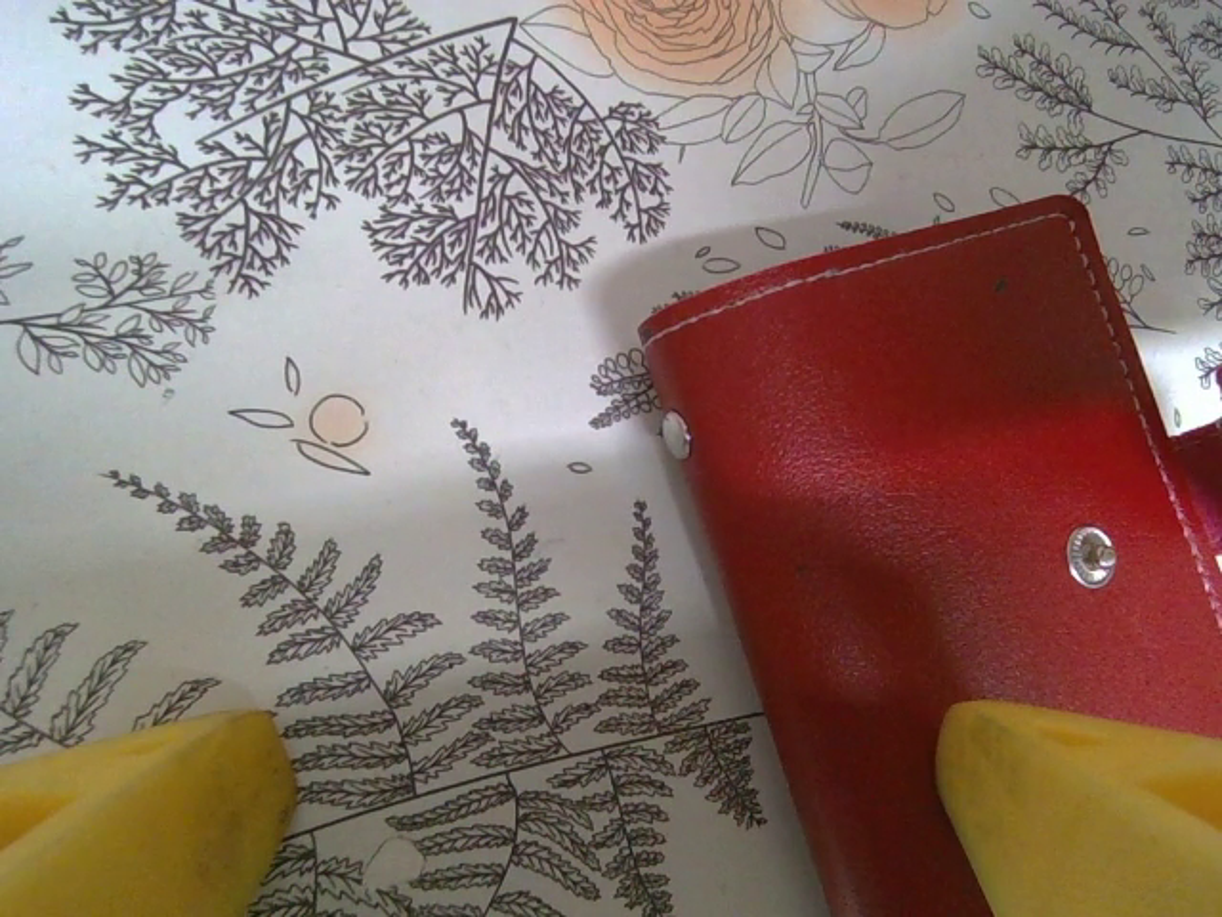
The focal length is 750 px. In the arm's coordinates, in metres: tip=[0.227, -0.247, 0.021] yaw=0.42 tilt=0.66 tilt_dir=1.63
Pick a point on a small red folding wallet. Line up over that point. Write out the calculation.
Small red folding wallet: pixel (951, 505)
Spot straight below the gripper: (611, 717)
Offset right in the image ≈ 0.042 m
Offset up in the image ≈ 0.028 m
Image right, in the arm's axes = (cos(yaw), sin(yaw)) = (cos(0.42), sin(0.42)) = (0.913, 0.408)
Image up, in the arm's axes = (-sin(yaw), cos(yaw)) = (-0.408, 0.913)
Move = offset right × image right + offset up × image up = 0.042 × (0.913, 0.408) + 0.028 × (-0.408, 0.913) = (0.027, 0.043) m
Goal = tip + move = (0.227, -0.247) + (0.027, 0.043) = (0.254, -0.204) m
Length of the move = √(0.027² + 0.043²) = 0.051 m
Lined up before moving (within 0.02 m)? 0.051 ≥ 0.02, so no
